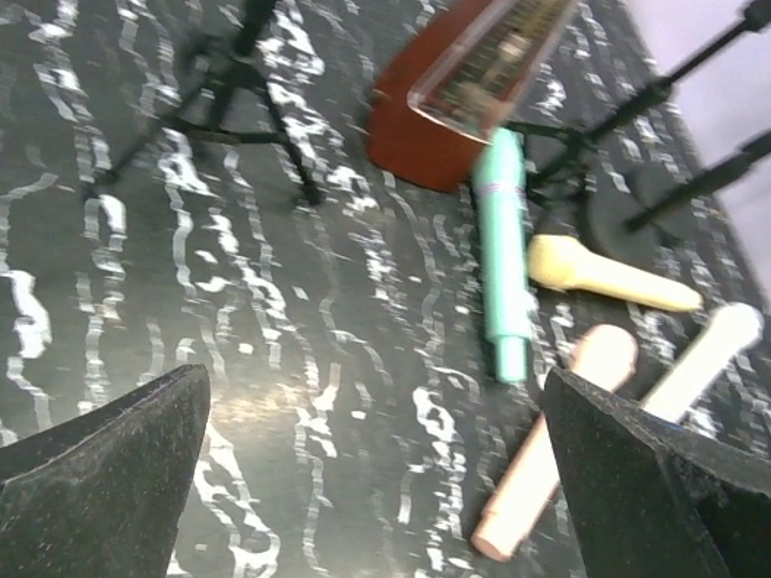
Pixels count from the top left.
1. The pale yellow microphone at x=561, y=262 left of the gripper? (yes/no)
no
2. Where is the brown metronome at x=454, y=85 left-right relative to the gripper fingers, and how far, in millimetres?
right by 55 mm
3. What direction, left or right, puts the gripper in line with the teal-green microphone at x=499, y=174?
right
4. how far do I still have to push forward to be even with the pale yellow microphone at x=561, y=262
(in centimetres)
27.1 cm
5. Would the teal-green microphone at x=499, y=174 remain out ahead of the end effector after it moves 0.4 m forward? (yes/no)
no
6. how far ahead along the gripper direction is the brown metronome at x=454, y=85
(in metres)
0.326 m
